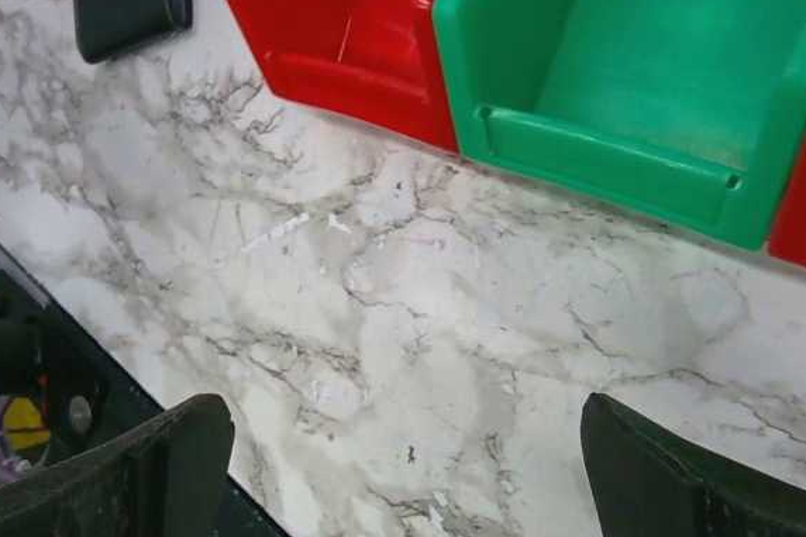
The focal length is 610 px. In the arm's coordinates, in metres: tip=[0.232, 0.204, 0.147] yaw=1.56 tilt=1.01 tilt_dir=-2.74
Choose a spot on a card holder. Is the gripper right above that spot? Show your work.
Card holder: at (124, 14)
Spot straight below the gripper: (582, 375)
Gap right in the image ≈ -0.295 m
Gap up in the image ≈ 0.232 m
Image right, in the arm's axes = (cos(yaw), sin(yaw)) = (cos(1.56), sin(1.56)) = (0.011, 1.000)
Image up, in the arm's axes = (-sin(yaw), cos(yaw)) = (-1.000, 0.011)
Move = gap right · image right + gap up · image up = -0.295 · (0.011, 1.000) + 0.232 · (-1.000, 0.011) = (-0.235, -0.292) m
Target = tip + move = (0.232, 0.204) + (-0.235, -0.292) = (-0.003, -0.088) m
Length of the move = √((-0.235)² + (-0.292)²) = 0.375 m
Lined up (within 0.02 m)? 0.375 ≥ 0.02, so no
